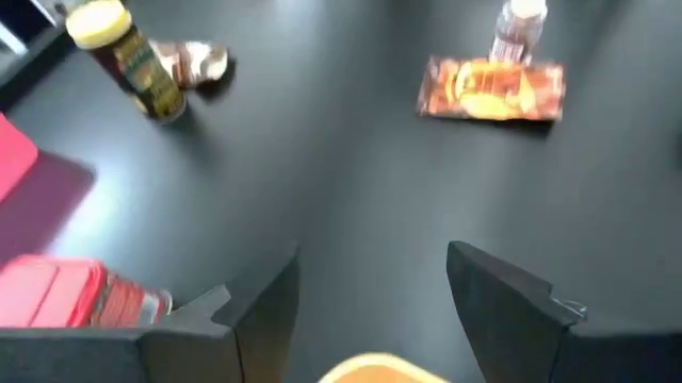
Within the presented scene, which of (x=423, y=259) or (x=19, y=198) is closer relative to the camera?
(x=423, y=259)

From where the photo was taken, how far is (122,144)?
35.9cm

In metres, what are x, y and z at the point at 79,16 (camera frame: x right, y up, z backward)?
(-0.221, 0.149, -0.286)

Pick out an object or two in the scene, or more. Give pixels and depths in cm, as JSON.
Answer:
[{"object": "small jar", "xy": [140, 304], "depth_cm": 23.6}]

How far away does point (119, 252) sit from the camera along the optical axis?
29.6cm

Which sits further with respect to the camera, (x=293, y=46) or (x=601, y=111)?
(x=293, y=46)

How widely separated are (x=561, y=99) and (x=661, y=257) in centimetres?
14.6

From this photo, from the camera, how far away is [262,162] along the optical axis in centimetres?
32.7

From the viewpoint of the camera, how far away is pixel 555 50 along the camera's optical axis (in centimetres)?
35.5

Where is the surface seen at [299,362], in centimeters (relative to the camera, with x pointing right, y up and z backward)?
(-3.1, -11.6, -23.9)

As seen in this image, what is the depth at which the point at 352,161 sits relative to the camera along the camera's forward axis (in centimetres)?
31.6

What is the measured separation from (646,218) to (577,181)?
0.053 meters

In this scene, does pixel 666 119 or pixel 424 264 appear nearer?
pixel 424 264

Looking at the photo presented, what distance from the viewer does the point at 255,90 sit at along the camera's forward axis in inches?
14.77

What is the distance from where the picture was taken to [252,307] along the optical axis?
2.55 inches

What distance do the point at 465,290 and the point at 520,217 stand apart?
8.23 inches

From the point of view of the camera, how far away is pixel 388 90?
0.353 meters

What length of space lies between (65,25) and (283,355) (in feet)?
1.868
